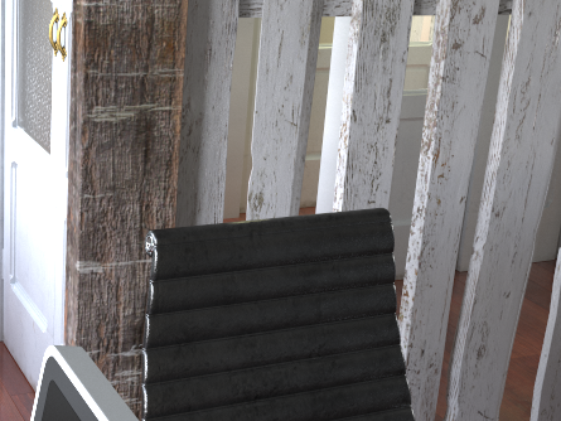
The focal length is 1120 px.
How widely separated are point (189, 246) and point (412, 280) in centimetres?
80

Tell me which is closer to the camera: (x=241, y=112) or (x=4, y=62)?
(x=4, y=62)

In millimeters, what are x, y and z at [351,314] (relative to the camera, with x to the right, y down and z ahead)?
(112, 167, 1804)

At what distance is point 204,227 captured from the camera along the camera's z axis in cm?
166

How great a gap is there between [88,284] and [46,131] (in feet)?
3.77

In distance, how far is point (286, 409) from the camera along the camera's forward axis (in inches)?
68.7

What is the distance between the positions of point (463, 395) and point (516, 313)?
214mm

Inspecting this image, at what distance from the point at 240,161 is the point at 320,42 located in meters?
2.52

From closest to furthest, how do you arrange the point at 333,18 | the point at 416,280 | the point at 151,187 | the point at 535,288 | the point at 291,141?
the point at 151,187
the point at 291,141
the point at 416,280
the point at 535,288
the point at 333,18

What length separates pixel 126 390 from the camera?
2016mm

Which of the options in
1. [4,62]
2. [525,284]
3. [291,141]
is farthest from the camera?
[4,62]

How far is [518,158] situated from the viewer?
2347 mm

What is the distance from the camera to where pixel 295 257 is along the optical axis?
1.73 meters

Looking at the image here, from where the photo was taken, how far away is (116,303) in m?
1.95

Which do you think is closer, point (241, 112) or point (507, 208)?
point (507, 208)

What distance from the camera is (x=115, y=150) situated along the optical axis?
1851 millimetres

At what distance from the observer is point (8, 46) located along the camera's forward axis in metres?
3.17

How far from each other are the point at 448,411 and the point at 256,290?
0.96 meters

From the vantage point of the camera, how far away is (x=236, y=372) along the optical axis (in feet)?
5.62

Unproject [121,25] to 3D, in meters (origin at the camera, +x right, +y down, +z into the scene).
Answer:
(-0.26, -0.30, 1.79)

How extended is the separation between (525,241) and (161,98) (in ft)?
3.13

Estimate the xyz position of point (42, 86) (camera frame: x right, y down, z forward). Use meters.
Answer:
(-0.64, -0.33, 2.96)

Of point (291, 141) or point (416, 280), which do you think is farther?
point (416, 280)
